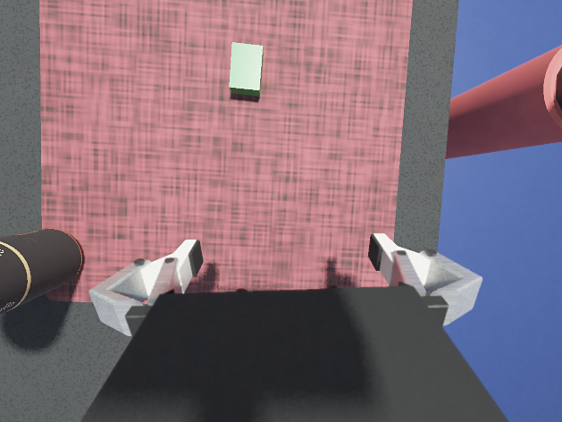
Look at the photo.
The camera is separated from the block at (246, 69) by 21 cm.
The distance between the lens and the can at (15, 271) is 17 cm.
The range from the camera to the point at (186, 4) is 21 cm.
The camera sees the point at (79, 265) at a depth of 23 cm.
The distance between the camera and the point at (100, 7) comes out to 21 cm.
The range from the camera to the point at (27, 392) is 25 cm.
